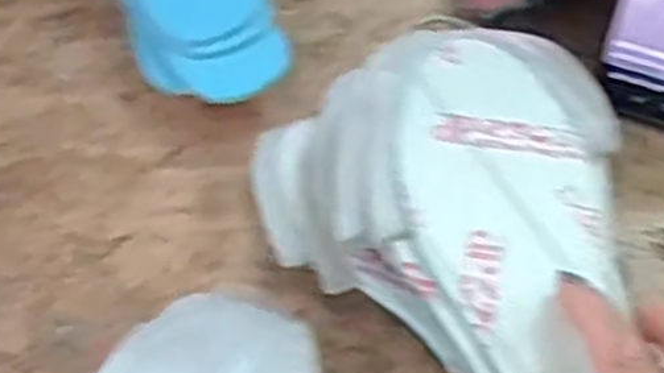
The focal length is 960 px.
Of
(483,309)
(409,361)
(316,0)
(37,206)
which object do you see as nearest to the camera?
(483,309)

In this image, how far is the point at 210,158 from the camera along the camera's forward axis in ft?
1.50

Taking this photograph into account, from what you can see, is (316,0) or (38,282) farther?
(316,0)

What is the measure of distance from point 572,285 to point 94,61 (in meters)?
0.28

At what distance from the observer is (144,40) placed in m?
0.47

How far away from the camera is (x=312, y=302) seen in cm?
41.3

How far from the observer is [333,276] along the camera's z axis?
0.40m

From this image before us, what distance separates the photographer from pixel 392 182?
374 mm

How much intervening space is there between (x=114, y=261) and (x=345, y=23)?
171 mm

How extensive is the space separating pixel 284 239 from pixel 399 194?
61 millimetres

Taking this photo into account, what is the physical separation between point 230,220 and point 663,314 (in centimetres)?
19.4

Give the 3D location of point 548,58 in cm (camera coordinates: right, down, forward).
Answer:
(9.3, -5.5, 41.4)

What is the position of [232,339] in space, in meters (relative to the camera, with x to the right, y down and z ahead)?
(-0.039, 0.061, 0.384)

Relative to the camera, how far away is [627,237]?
1.372 feet

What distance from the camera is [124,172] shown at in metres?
0.45

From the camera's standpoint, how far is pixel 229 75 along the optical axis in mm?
448

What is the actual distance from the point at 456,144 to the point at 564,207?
0.05 m

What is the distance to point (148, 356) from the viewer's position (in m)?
0.39

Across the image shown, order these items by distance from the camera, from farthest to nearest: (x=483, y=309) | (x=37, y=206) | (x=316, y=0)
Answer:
(x=316, y=0) > (x=37, y=206) > (x=483, y=309)

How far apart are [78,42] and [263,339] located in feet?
0.68

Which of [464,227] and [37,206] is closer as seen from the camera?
[464,227]

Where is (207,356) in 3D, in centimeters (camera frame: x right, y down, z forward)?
(-4.9, 6.8, 38.3)

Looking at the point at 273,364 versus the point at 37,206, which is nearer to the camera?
the point at 273,364
